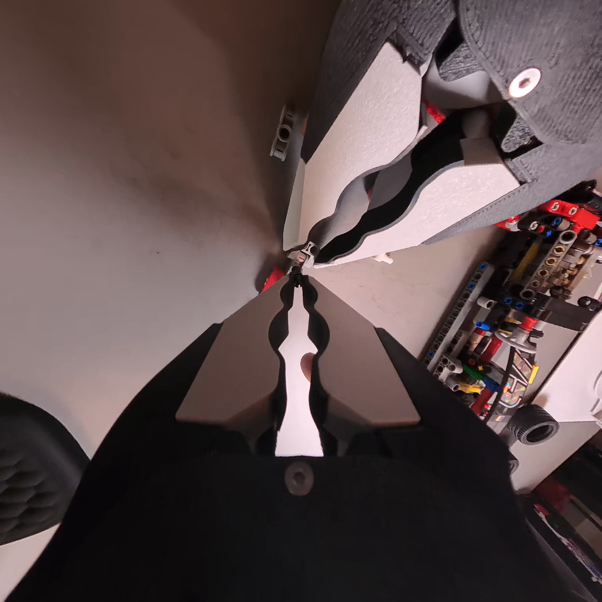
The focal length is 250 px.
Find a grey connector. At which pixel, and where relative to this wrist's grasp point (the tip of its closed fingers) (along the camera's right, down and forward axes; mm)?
(284, 133), offset (-9, -73, -20)

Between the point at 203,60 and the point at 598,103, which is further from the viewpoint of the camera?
the point at 203,60

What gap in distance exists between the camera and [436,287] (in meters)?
0.197

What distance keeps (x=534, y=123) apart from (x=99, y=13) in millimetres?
165

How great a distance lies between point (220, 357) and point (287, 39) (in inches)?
5.80

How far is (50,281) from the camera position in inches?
5.46

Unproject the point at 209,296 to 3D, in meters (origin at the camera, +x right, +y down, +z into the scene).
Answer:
(-0.059, -0.003, 0.161)

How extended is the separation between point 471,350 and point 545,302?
7.5 centimetres

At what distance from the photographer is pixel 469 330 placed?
0.724 feet

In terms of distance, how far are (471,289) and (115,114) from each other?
0.793 ft

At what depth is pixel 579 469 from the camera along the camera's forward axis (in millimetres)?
1099

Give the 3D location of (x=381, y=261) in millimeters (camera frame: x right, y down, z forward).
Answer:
(57, -27, 178)

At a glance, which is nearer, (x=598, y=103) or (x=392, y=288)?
(x=598, y=103)

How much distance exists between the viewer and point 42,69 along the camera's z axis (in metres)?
0.106

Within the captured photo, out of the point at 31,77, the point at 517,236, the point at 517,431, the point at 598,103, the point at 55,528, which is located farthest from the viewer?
the point at 517,431

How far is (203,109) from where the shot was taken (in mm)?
123

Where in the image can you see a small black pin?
[297,273]

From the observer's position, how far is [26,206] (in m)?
0.123

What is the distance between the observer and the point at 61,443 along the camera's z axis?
6.79 inches
